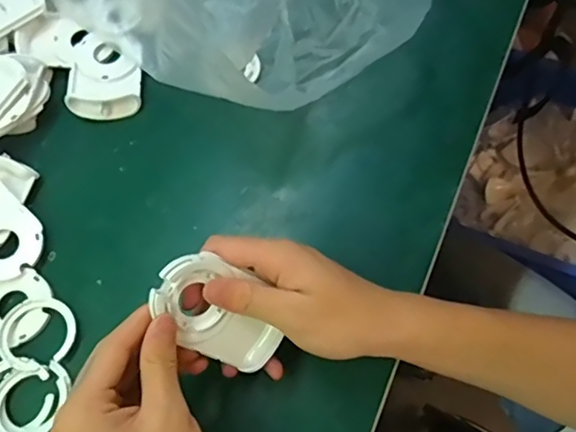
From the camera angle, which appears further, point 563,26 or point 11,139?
point 563,26

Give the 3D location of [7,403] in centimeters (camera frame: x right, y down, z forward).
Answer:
(-19.3, 12.9, 37.8)

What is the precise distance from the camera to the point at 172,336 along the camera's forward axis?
30.9 cm

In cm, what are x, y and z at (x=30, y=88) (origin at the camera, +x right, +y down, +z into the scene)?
(-20.8, -10.3, 44.3)

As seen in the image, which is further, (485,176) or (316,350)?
(485,176)

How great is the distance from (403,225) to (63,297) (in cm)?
25.4

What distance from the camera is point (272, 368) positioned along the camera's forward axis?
1.123ft

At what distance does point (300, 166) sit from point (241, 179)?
0.048m

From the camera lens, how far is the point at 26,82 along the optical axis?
44.1 centimetres

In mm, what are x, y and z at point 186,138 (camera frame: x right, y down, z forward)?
(-81, -62, 440)

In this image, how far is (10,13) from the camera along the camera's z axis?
1.553 feet

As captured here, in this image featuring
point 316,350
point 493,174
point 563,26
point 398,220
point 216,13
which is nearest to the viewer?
point 316,350

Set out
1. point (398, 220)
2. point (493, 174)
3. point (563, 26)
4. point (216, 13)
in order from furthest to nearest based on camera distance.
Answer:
point (563, 26) → point (493, 174) → point (398, 220) → point (216, 13)

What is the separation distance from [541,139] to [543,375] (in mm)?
944

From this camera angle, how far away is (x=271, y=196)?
0.423 meters

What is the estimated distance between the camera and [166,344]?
304mm

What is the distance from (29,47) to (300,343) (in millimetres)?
353

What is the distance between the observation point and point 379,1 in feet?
1.509

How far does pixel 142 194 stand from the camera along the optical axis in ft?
1.404

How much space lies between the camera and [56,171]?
1.455ft

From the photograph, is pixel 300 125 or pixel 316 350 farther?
pixel 300 125

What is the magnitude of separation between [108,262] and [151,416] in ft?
0.540
